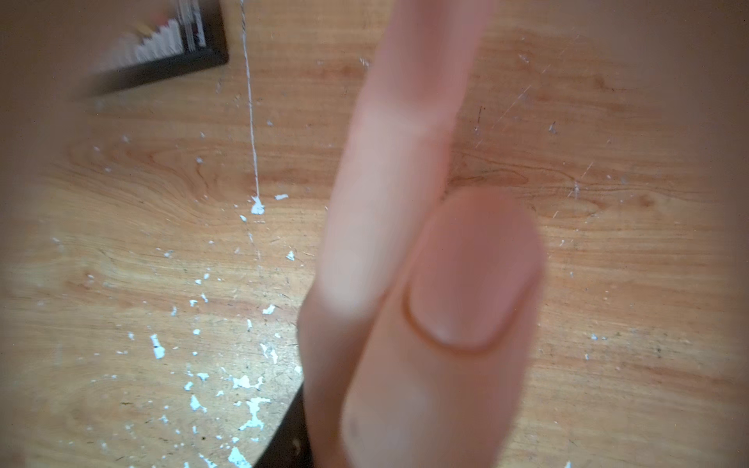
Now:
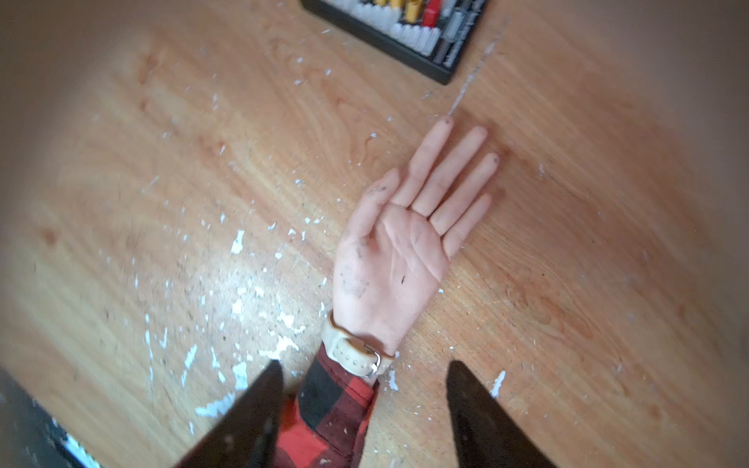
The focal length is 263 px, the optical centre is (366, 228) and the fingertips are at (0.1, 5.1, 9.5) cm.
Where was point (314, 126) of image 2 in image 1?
[147, 195]
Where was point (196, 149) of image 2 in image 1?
[72, 295]
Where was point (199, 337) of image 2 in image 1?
[183, 453]
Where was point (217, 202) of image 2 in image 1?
[118, 326]
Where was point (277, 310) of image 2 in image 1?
[229, 379]
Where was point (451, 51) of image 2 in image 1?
[198, 29]
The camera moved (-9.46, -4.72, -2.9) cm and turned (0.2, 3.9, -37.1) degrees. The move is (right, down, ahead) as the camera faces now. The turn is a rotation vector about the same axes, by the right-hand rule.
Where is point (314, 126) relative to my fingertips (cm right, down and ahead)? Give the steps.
Same point in image 1: (147, 195)
Lens distortion: small
Corrected for the turn = (147, 195) rotated by (-0.2, -3.9, 37.1) degrees = (186, 56)
Parallax in x = 186 - 314 = -128 px
Pixels from centre = 186 - 366 = -180 px
Depth = (focal length · move right - pixels from centre · move ahead) / parallax = (263 · (-9.46) - (-180) · (-2.9)) / (-128) = (-2487.98 - 522) / (-128) = -3009.98 / (-128) = 23.5 cm
Right of the camera ≈ -4.7 cm
Down from the camera ≈ -8.5 cm
From the fingertips = (right, down, depth) - fingertips = (-4.7, -8.5, 23.5) - (0.1, 5.1, 9.5) = (-4.8, -13.6, 14.0) cm
If I closed now, would that point be between the fingertips? no
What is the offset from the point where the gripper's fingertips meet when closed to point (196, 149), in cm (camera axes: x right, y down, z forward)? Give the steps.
Same point in image 1: (72, 295)
Lens distortion: small
Corrected for the turn = (72, 295) rotated by (-0.2, -3.9, 37.1) degrees = (50, 89)
Parallax in x = 50 - 196 = -146 px
Pixels from centre = 50 - 366 = -316 px
Depth = (focal length · move right - pixels from centre · move ahead) / parallax = (263 · (-9.46) - (-316) · (-2.9)) / (-146) = (-2487.98 - 916.4) / (-146) = -3404.38 / (-146) = 23.3 cm
Right of the camera ≈ -15.1 cm
Down from the camera ≈ -6.5 cm
From the fingertips = (right, down, depth) - fingertips = (-15.1, -6.5, 23.3) - (0.1, 5.1, 9.5) = (-15.2, -11.6, 13.8) cm
If I closed now, would that point be between the fingertips? no
